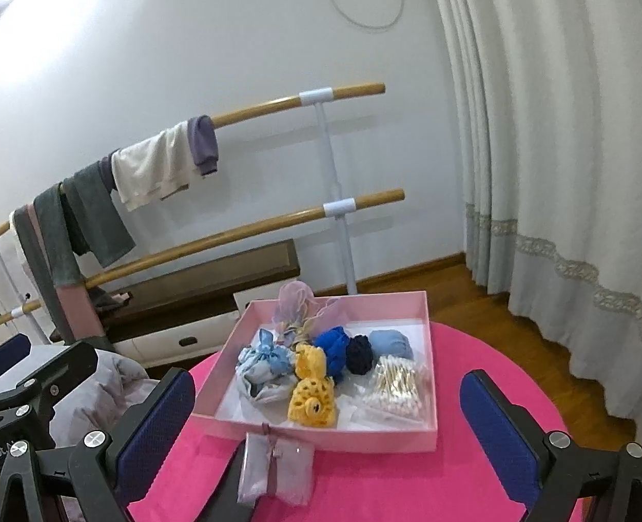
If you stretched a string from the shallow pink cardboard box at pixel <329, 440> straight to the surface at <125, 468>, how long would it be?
0.275 metres
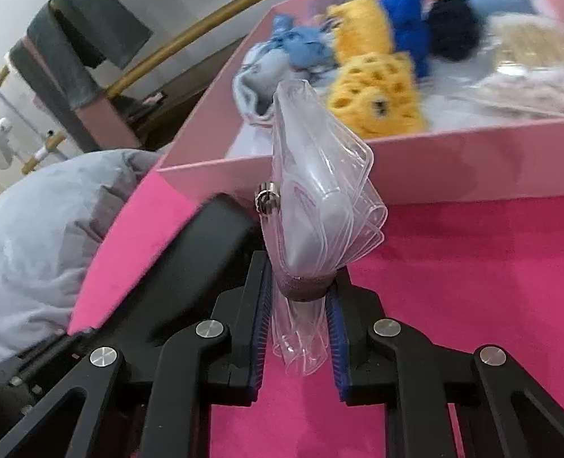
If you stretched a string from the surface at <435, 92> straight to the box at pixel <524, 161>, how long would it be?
0.101 metres
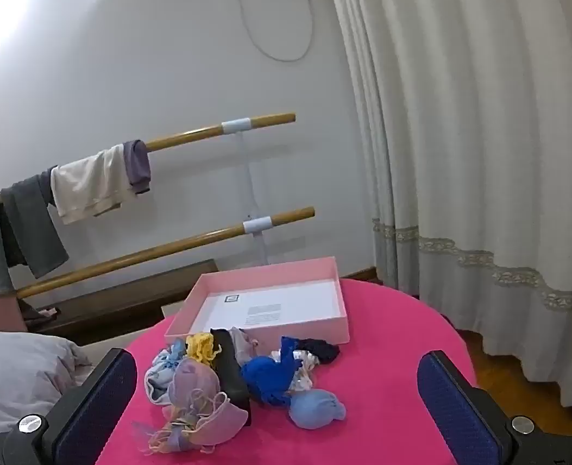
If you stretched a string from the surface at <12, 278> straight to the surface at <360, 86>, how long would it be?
2.125 metres
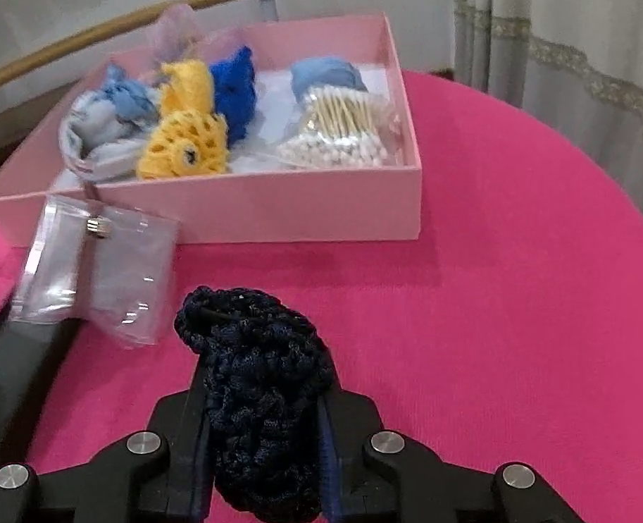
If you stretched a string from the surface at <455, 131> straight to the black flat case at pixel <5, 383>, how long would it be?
0.319 metres
